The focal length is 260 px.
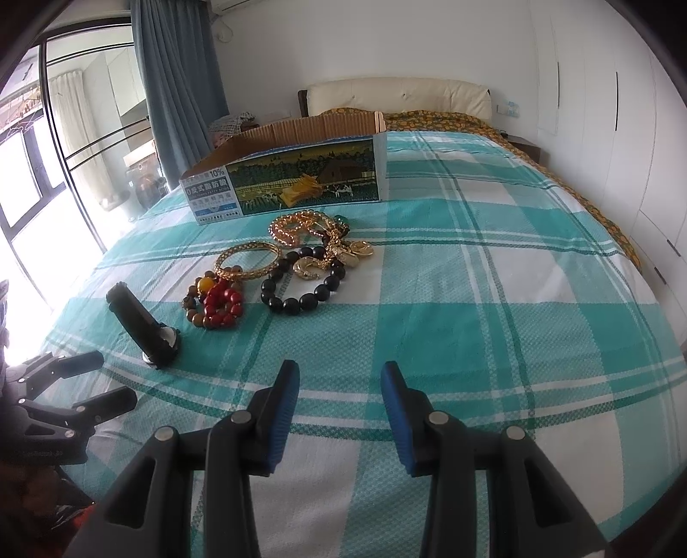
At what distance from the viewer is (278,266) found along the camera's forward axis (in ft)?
0.757

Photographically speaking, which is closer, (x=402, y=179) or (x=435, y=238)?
(x=435, y=238)

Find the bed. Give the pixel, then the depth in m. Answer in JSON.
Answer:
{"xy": [494, 279], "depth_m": 0.189}

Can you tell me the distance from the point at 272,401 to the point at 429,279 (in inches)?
6.25

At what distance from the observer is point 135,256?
33.4 cm

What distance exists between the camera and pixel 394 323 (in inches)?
6.91

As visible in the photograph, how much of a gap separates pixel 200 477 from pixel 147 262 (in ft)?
1.046

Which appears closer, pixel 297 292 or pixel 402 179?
pixel 297 292

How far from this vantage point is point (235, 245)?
26.2cm

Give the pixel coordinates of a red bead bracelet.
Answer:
(221,305)

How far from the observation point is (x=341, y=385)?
0.149 metres

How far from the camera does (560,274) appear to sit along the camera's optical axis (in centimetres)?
17.9

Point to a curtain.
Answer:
(180,77)

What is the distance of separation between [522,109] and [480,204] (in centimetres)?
273.0

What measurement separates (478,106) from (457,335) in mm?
2538

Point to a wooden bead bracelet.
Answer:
(196, 305)

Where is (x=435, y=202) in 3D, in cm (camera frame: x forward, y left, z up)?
(29.1, -11.8, 11.5)

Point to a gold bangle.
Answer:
(247, 260)

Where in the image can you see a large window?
(43, 172)

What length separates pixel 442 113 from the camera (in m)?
1.690

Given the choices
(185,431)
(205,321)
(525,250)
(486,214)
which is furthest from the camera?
(486,214)

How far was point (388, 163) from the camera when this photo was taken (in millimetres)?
417

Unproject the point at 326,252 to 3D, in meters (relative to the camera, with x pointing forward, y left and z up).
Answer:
(0.225, 0.011, 0.038)
